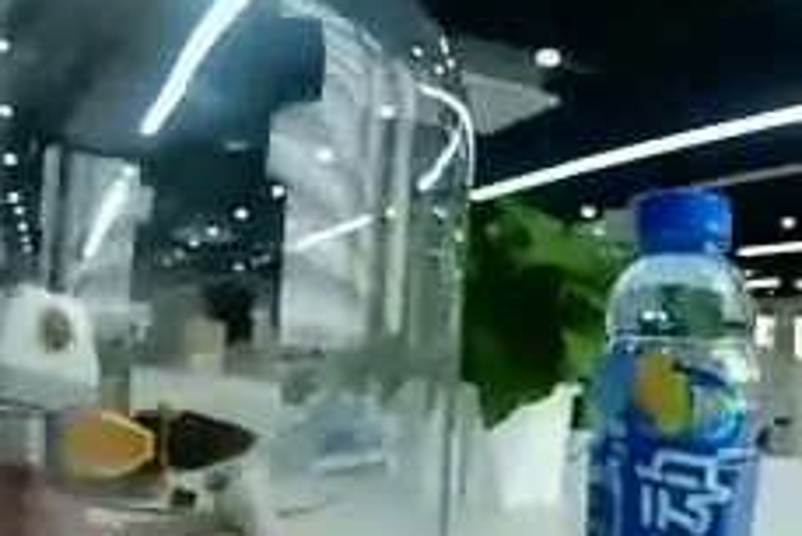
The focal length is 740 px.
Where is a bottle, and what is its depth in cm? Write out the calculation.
Location: (674, 376)
Edge pixels: (593, 445), (758, 455)
Size in the image = sqrt((758 - 593)^2 + (455 - 445)^2) = 165 px
True size ≈ 6.4 cm
Distance from the camera = focal length * true size / size in the image = 740 * 6.4 / 165 = 28.7 cm
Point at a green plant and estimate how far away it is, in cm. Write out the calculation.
Location: (534, 271)
Edge pixels: (501, 418), (553, 218)
Size in the image = sqrt((553 - 501)^2 + (418 - 218)^2) = 207 px
True size ≈ 19.8 cm
Distance from the camera = focal length * true size / size in the image = 740 * 19.8 / 207 = 70.8 cm
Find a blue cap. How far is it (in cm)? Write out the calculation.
Location: (691, 218)
Edge pixels: (635, 220), (730, 220)
Size in the image = 730 - 635 = 95 px
True size ≈ 3.8 cm
Distance from the camera = focal length * true size / size in the image = 740 * 3.8 / 95 = 29.6 cm
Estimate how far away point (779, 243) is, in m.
4.95
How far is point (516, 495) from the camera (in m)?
0.76
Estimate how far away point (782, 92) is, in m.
3.96
